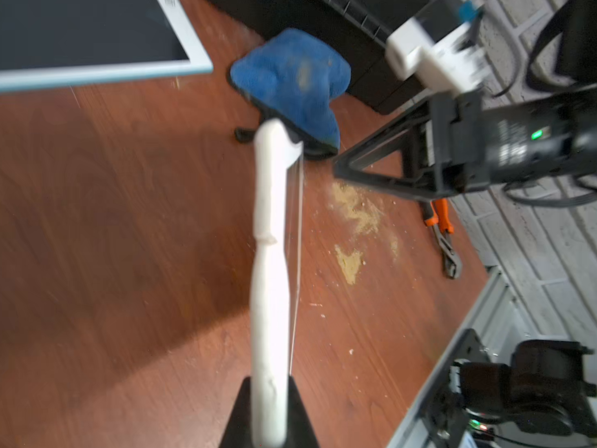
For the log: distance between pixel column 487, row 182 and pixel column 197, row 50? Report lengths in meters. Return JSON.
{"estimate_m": 0.355}
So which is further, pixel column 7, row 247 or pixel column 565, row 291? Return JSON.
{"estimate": "pixel column 565, row 291"}
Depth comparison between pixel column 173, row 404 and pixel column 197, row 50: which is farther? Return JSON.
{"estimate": "pixel column 197, row 50"}
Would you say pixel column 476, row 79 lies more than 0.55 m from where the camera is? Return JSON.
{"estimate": false}
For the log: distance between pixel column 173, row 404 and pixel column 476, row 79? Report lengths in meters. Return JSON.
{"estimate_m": 0.347}
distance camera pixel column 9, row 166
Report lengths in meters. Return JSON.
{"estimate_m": 0.205}
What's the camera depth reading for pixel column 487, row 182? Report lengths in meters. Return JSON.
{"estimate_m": 0.219}
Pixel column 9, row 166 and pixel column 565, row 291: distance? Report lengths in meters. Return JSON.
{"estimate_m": 0.841}
